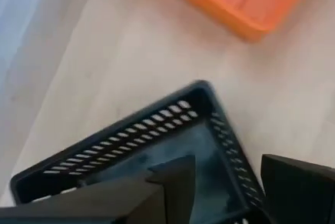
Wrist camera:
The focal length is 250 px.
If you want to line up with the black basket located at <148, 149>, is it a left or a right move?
left

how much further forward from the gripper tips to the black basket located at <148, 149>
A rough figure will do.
~9 cm

